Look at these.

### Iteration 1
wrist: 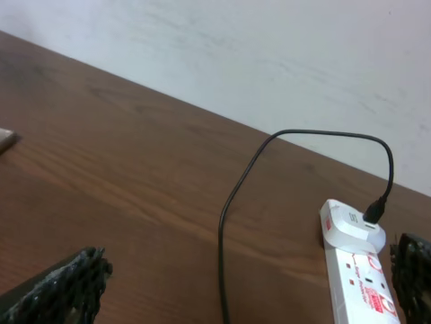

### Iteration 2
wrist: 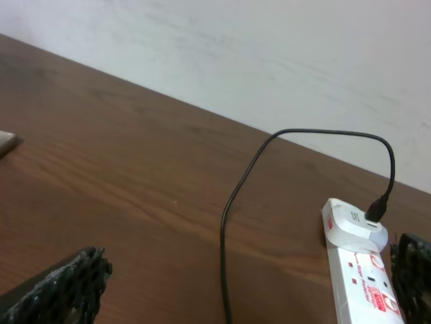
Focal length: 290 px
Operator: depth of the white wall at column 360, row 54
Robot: Depth: 50.9 cm.
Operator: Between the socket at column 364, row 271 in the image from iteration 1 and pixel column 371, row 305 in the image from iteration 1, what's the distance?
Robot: Roughly 4.2 cm.
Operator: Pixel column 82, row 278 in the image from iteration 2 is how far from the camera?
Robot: I'd say 9.2 cm.
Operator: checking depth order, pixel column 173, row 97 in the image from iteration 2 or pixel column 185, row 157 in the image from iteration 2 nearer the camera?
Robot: Pixel column 185, row 157 in the image from iteration 2.
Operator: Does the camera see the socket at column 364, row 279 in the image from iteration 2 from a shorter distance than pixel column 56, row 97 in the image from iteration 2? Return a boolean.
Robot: true
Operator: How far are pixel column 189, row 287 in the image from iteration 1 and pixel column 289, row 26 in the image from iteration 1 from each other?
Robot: About 46.6 cm.
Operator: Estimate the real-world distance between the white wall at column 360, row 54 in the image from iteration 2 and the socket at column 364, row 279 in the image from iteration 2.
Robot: My estimate is 40.0 cm.
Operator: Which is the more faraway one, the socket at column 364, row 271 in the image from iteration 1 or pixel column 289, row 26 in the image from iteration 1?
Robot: Pixel column 289, row 26 in the image from iteration 1 is further.
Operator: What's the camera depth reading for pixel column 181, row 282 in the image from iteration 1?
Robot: I'd estimate 27.5 cm.
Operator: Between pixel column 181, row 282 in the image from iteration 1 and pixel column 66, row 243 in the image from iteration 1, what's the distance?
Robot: approx 11.2 cm
